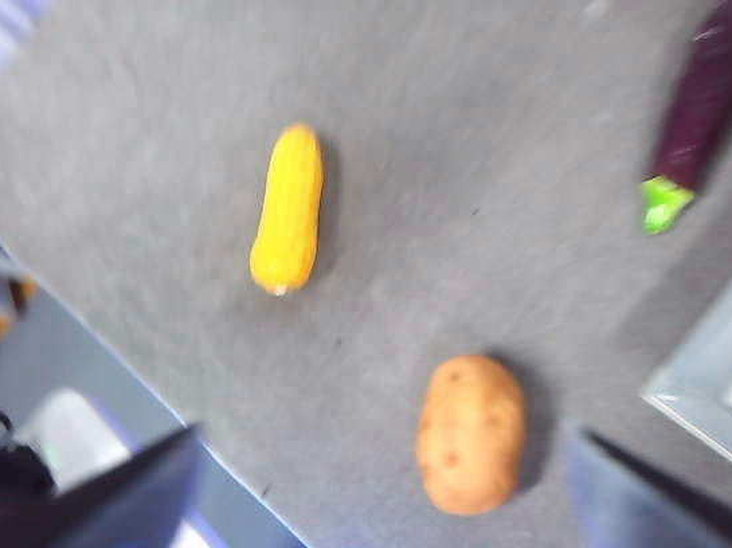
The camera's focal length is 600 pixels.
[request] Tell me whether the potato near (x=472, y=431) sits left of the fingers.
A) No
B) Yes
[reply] A
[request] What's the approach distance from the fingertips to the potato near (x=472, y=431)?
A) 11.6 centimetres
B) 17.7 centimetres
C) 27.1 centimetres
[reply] B
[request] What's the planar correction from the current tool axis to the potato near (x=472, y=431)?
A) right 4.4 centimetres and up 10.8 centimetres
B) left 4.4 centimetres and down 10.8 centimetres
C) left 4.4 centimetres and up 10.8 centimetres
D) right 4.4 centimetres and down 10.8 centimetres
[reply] D
